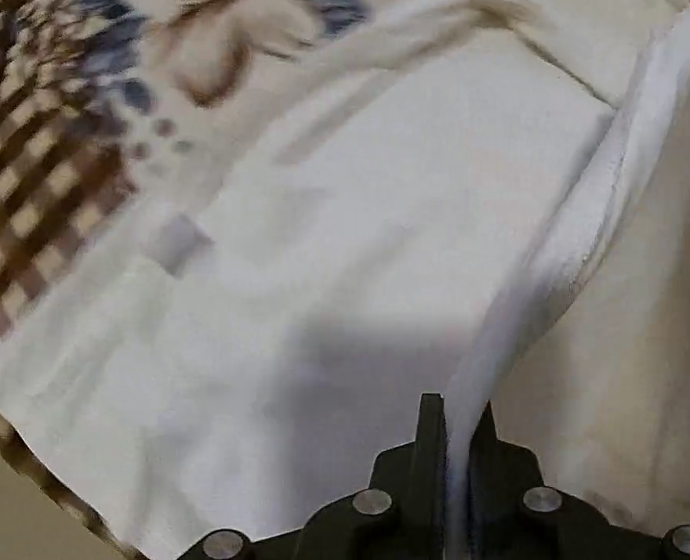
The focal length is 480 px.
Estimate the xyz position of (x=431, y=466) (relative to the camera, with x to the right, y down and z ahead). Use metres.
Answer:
(0.016, 0.037, 0.088)

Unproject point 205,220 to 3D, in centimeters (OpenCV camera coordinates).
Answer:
(-7.2, -3.0, 23.6)

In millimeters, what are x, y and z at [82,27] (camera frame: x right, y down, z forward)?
(-185, -162, 254)

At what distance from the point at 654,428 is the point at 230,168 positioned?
0.949ft

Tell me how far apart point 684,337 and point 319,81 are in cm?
28.8

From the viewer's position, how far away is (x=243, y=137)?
24.8 centimetres

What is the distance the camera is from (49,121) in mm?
236

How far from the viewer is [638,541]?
5.9 cm

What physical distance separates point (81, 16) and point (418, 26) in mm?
235

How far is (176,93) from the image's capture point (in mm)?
246

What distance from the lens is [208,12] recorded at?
0.261 m

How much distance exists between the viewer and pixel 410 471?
0.289 feet

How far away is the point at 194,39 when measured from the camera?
255mm

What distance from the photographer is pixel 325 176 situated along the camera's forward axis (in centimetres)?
25.3

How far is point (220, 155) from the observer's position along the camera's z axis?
0.798ft
